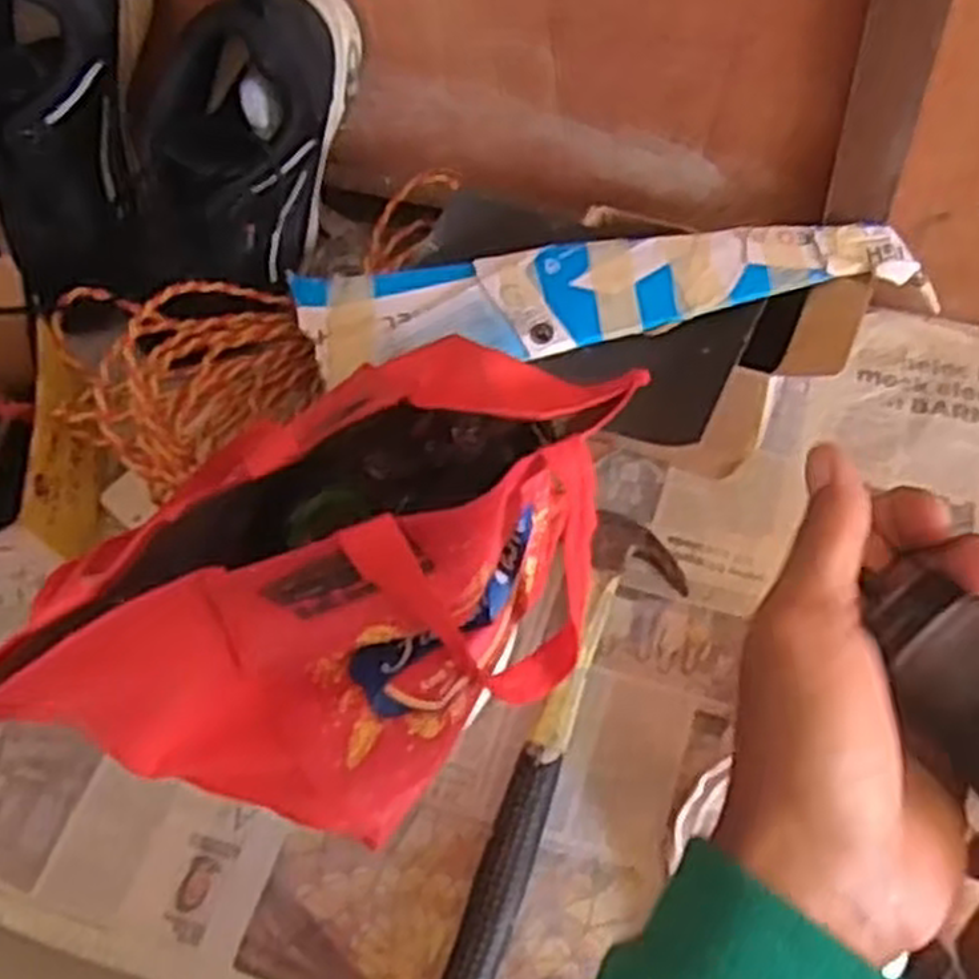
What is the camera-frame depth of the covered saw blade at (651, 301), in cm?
64.8
